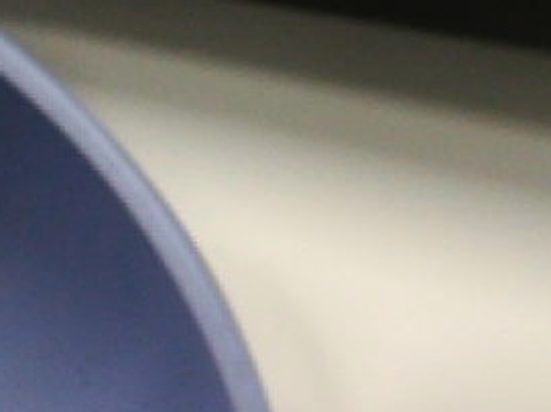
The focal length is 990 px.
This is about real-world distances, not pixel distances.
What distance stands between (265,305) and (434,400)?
0.235ft

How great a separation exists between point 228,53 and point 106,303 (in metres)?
0.238

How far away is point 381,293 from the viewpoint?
360 millimetres

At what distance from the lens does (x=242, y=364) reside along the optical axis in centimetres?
11.7

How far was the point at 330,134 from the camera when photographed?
0.358 m

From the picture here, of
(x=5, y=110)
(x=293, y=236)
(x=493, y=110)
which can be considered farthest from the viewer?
(x=293, y=236)

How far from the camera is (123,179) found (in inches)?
5.10

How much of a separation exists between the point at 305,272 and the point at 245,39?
8.8cm

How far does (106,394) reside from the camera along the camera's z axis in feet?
0.459

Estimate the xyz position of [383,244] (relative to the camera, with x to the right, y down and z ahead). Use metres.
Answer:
(0.039, 0.014, 0.357)

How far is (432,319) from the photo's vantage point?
0.354m

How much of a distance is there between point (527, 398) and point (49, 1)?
0.232 metres

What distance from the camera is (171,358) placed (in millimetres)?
136

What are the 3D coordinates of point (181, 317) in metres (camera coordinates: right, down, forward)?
(-0.013, 0.015, 0.134)

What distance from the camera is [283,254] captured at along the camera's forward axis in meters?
0.371

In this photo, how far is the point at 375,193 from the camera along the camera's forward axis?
1.166 feet

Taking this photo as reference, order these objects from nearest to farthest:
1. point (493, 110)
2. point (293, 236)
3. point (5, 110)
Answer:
1. point (5, 110)
2. point (493, 110)
3. point (293, 236)

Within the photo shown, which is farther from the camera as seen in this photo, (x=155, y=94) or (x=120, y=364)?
(x=155, y=94)

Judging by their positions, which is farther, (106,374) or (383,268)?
(383,268)

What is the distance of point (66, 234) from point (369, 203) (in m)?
0.230

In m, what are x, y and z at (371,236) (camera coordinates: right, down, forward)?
(0.035, 0.011, 0.358)
